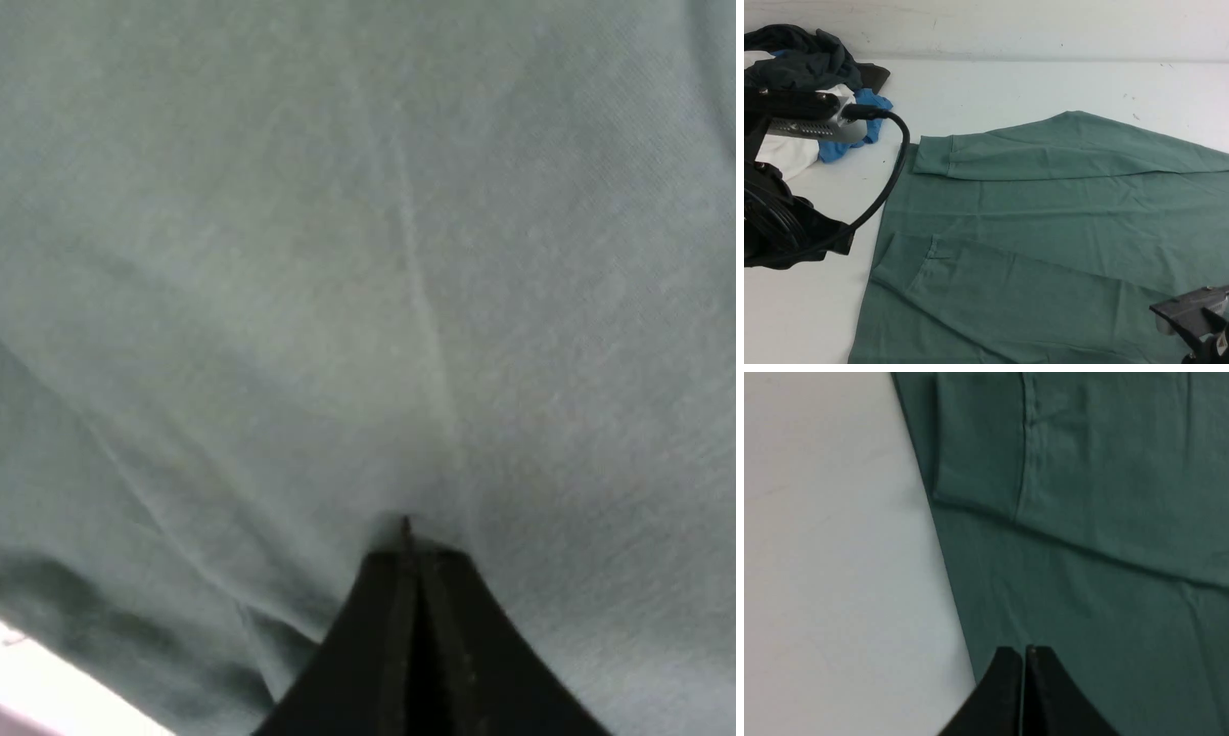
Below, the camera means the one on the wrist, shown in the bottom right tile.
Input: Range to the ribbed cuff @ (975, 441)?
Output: approx. 31.3 centimetres
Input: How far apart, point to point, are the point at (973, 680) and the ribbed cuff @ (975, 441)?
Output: approx. 15.2 centimetres
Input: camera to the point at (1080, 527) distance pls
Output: approx. 31.3 centimetres
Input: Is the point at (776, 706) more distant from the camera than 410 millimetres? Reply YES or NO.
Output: NO
